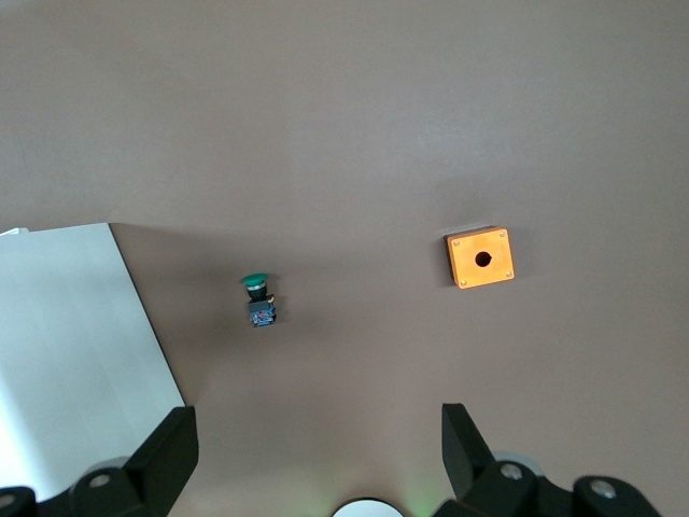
The surface at <186, 290> and the button at <257, 299> sit about 124 mm from each other.
The surface at <673, 439> and the surface at <341, 107> sit about 746 mm from each other.
The surface at <259, 177> and the surface at <554, 187> sit about 439 mm from each other.
The surface at <478, 450> and the surface at <449, 147> sit about 551 mm from each other.
The extra depth of the surface at <259, 177> over the surface at <478, 450> is 516 mm.
The distance between the camera and the button at <257, 299> comes out to 645 mm.
Relative to the camera, the surface at <341, 107> sits at a depth of 607 mm.
Relative to the camera, the surface at <449, 147> sits at a depth of 608 mm.
